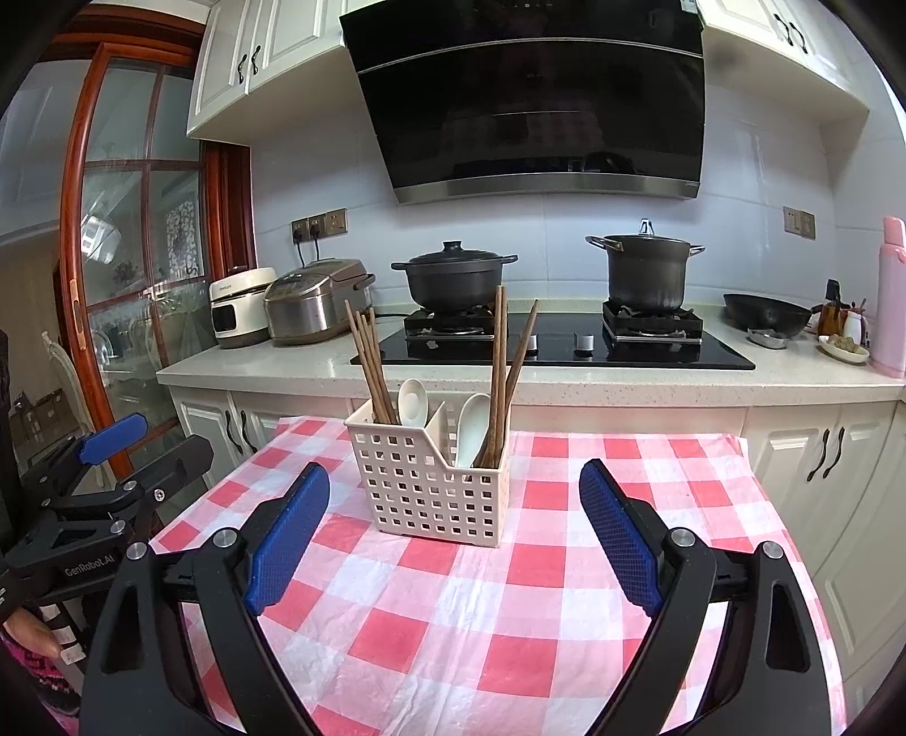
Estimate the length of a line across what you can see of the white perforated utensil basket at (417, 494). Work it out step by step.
True size: about 15.8 cm
Opposite edges: (424, 537), (429, 394)
Apparent size = sqrt((429 - 424)^2 + (537 - 394)^2) = 143 px
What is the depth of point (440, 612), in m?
0.264
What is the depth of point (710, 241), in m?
0.833
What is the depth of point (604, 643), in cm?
20.7
